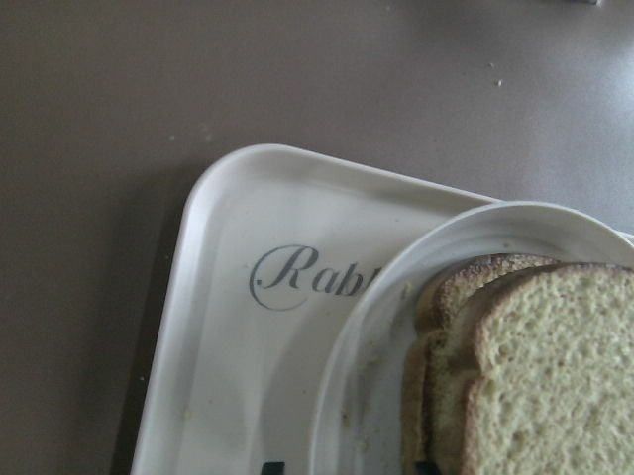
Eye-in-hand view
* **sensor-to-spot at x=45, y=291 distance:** 15.6 centimeters
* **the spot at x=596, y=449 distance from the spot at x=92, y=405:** 17.3 centimeters
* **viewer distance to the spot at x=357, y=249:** 19.3 centimeters
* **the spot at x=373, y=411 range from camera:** 17.2 centimeters
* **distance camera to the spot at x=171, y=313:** 16.4 centimeters
